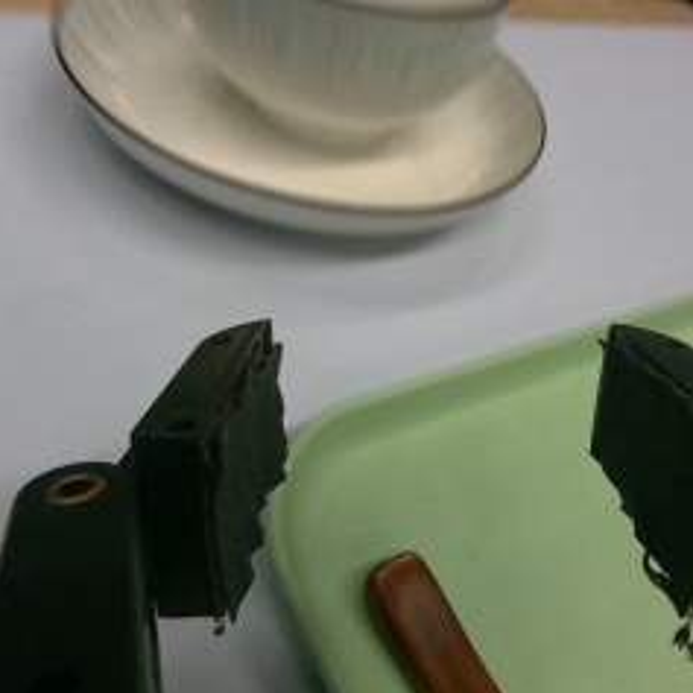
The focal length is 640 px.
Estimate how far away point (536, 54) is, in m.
0.374
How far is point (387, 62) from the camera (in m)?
0.192
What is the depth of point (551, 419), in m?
0.188
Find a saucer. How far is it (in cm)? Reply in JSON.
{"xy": [399, 185], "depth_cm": 23.8}
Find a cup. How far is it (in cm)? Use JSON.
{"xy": [343, 65], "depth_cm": 19.2}
